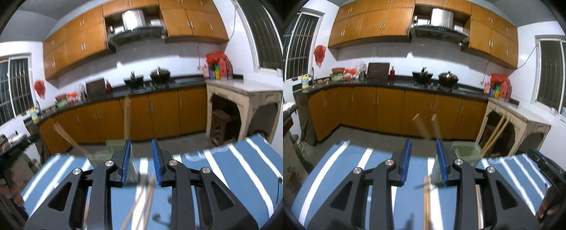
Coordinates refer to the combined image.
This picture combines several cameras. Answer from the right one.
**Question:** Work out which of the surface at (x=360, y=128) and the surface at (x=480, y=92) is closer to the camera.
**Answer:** The surface at (x=360, y=128)

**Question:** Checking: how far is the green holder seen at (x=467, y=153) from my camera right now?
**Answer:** Approx. 1.0 feet

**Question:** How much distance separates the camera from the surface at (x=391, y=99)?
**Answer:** Approx. 4.5 feet

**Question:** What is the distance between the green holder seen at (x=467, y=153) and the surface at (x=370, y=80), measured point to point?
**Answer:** Approx. 5.4 feet

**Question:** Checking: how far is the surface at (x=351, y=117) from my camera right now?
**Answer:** Approx. 4.8 feet

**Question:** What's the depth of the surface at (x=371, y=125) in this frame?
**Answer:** Approx. 5.0 feet

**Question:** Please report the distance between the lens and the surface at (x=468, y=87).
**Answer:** Approx. 6.2 feet

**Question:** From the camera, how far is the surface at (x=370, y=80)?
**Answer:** Approx. 4.8 feet

